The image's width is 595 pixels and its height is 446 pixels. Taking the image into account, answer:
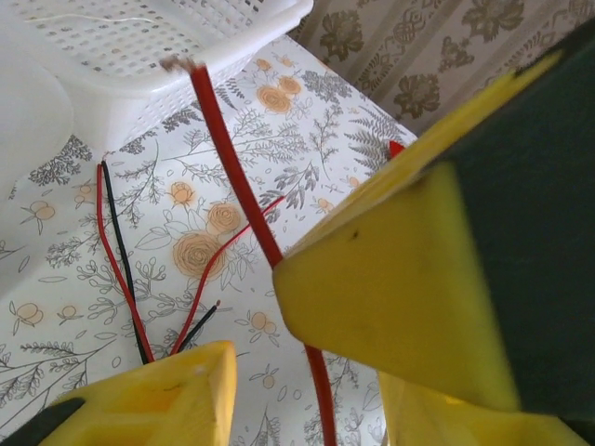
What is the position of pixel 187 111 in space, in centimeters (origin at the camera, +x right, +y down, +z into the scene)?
(-10.6, -10.4, 33.7)

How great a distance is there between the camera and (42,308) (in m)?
0.209

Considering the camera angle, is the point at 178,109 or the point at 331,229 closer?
the point at 331,229

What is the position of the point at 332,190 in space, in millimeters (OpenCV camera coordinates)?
(33, -35, 373)

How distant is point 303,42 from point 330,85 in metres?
0.127

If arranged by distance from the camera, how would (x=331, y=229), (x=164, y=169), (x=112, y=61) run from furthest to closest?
(x=112, y=61) → (x=164, y=169) → (x=331, y=229)

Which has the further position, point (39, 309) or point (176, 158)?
point (176, 158)

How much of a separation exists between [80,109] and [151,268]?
108 mm

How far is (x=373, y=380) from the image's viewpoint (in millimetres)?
283

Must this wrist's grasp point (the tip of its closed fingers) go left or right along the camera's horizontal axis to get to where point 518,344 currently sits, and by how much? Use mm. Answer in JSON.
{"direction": "right", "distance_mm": 26}

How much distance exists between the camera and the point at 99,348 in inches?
8.33

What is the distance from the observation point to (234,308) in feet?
0.860

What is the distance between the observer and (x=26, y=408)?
0.185m

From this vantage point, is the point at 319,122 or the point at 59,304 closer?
the point at 59,304

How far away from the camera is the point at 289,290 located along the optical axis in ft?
0.224

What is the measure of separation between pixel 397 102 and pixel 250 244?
0.374 m

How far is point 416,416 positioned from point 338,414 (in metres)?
0.215

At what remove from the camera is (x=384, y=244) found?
51 mm

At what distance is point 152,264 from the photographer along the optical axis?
0.251 m

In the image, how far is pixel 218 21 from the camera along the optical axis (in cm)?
38.0

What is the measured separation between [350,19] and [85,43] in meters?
0.341

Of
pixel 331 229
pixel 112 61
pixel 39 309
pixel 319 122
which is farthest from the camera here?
pixel 319 122

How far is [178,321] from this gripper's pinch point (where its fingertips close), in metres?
0.171

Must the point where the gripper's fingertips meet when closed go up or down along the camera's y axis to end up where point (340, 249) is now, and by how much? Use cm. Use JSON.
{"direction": "up", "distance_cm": 3.0}

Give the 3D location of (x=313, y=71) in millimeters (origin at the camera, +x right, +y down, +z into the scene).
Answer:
(17, -200, 474)

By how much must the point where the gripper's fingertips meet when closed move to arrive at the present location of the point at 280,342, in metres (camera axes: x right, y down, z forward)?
(-0.017, 0.053, 0.171)

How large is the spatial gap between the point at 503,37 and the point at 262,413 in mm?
492
